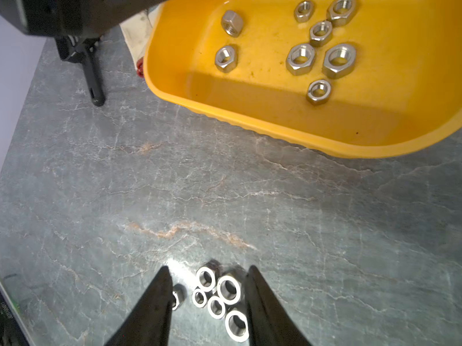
If this image were displayed normally, would the hex nut @ (340, 12) show up on the right or left half?
Answer:
Right
Which side of the hex nut @ (340, 12) do I put my fingers on to slide it closer to the gripper, right or left, in the camera view?
Answer:
Right
Which side of the shallow yellow plastic storage tub @ (410, 95) would you tap to send it toward the middle of the picture, right or left?
Answer:
Right
